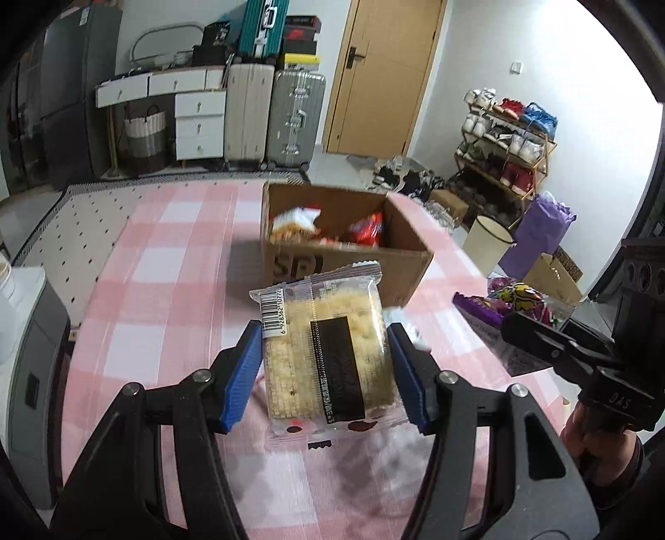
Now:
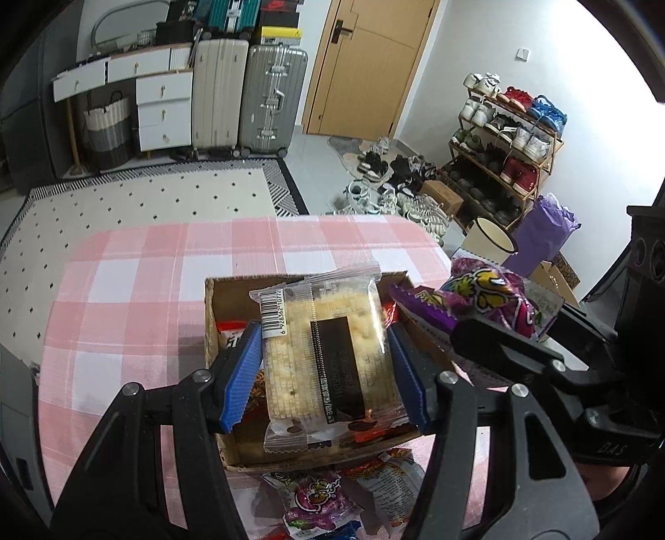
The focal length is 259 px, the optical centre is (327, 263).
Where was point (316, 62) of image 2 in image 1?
[333, 85]
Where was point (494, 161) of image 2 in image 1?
[494, 168]
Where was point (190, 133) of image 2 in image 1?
[223, 146]
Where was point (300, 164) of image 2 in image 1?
[321, 177]
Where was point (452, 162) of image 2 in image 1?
[459, 173]
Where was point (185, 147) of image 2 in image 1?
[218, 158]
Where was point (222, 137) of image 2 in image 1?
[251, 151]
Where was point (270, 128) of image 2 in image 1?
[294, 144]
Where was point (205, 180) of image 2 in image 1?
[236, 187]
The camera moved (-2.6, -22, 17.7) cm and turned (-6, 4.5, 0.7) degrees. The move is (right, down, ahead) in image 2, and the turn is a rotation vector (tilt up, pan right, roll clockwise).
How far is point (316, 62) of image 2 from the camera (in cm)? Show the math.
In image 1: (333, 85)
Lens distortion: too large to triangulate
Depth ~ 206.2 cm
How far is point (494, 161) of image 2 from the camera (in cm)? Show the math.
In image 1: (494, 168)
Lens distortion: too large to triangulate
Depth ~ 161.8 cm
